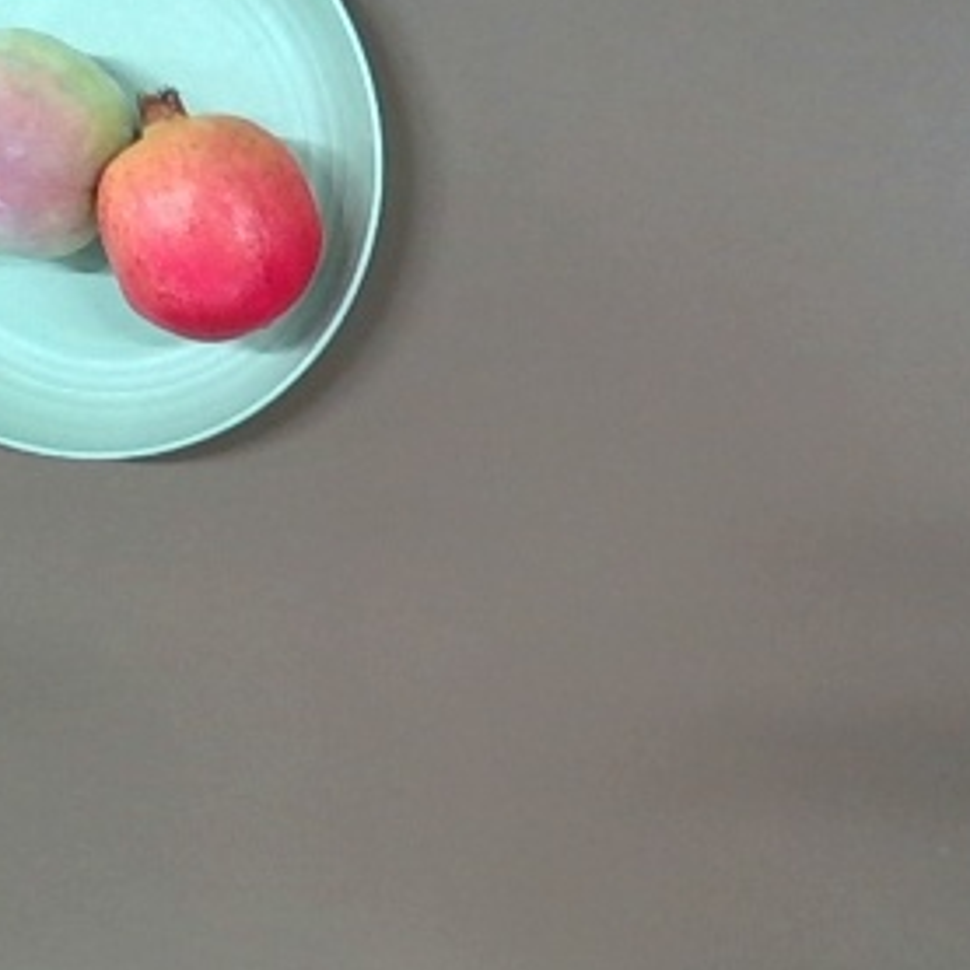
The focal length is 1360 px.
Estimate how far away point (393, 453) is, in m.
0.55
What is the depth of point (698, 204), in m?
0.52
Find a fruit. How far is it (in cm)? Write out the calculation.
Pixel: (211, 229)
Edges: (174, 117), (246, 333)
Size in pixels = sqrt((246 - 174)^2 + (333 - 117)^2) = 228 px
Actual size: about 7.6 cm
Distance from the camera = focal length * actual size / size in pixels = 1360 * 7.6 / 228 = 45.3 cm
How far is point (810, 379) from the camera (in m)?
0.54
